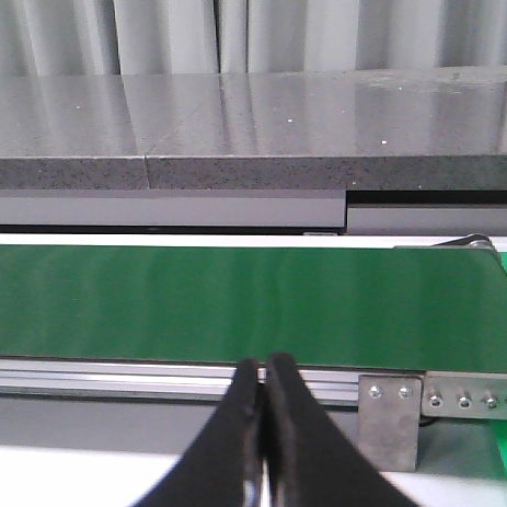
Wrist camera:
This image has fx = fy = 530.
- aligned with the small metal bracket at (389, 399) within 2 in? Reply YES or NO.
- NO
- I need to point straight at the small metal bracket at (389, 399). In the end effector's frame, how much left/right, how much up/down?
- right 2.7 in and down 4.2 in
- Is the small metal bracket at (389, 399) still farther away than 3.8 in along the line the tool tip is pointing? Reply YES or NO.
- YES
